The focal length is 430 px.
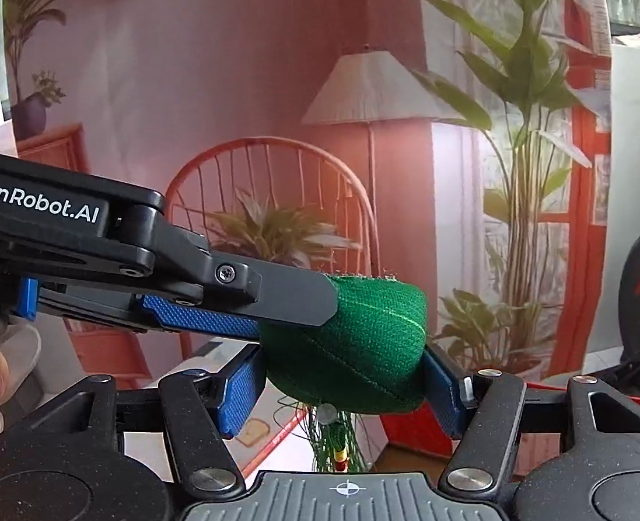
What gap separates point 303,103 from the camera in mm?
723

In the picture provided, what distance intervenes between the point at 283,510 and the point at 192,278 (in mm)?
62

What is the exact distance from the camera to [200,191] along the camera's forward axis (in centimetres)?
79.0

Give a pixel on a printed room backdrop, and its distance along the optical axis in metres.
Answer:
(247,45), 0.686 metres

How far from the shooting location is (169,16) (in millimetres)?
666

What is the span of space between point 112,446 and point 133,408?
0.072 feet

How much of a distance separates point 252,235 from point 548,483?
789 mm

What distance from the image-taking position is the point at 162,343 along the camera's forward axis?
0.918m

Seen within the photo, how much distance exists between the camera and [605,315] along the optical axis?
3.852 feet

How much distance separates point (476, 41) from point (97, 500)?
31.53 inches

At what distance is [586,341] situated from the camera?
886 millimetres

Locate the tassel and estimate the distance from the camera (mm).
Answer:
[334,437], 131 mm

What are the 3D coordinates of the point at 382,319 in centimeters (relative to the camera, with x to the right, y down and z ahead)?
(1.8, 1.7, 12.7)

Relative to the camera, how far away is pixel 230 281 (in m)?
0.108

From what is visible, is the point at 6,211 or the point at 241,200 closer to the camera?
the point at 6,211

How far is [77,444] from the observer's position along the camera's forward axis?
0.202 ft

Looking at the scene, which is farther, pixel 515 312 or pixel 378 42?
pixel 515 312

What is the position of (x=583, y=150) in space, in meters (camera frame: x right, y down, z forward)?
(0.512, -0.212, 0.718)

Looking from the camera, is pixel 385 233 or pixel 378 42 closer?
pixel 378 42
